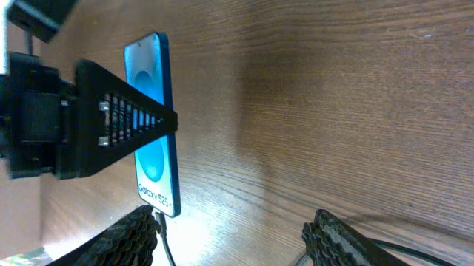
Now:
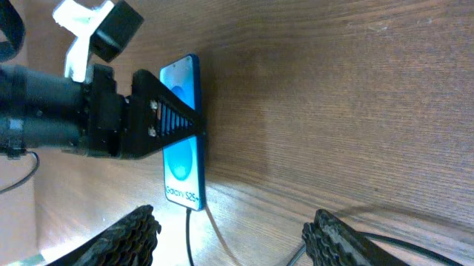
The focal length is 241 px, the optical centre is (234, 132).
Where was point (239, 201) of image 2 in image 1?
[257, 207]
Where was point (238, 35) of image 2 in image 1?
[264, 36]
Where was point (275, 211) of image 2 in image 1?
[296, 220]
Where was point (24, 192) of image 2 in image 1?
[30, 185]
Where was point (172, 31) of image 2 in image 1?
[193, 30]
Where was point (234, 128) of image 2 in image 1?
[255, 132]
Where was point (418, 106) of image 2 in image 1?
[463, 119]
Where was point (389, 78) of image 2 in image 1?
[431, 88]
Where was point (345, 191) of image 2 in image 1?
[375, 204]
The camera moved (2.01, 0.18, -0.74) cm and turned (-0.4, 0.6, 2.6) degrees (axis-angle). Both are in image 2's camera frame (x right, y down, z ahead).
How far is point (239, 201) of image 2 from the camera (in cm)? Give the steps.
Same point in image 1: (257, 207)
Lens distortion: small
Without the rotation = (257, 207) rotated by (0.4, -0.6, -2.6) degrees = (258, 204)
Shift in x = 258 - 239 = 19 px
Pixels from centre = 258 - 234 = 24 px
Depth = (focal length * move right - pixels from centre * move ahead) / shift = (241 * 2.01 - 24 * (-0.74)) / 19 = (484.41 - (-17.76)) / 19 = 502.17 / 19 = 26.4 cm
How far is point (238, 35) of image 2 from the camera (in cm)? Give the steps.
Same point in image 1: (264, 36)
Lens distortion: small
Without the rotation = (264, 36) rotated by (0.4, -0.6, -2.6) degrees = (257, 33)
Shift in x = 257 - 238 = 19 px
Pixels from centre = 257 - 234 = 23 px
Depth = (focal length * move right - pixels from centre * move ahead) / shift = (241 * 2.01 - 23 * (-0.74)) / 19 = (484.41 - (-17.02)) / 19 = 501.43 / 19 = 26.4 cm
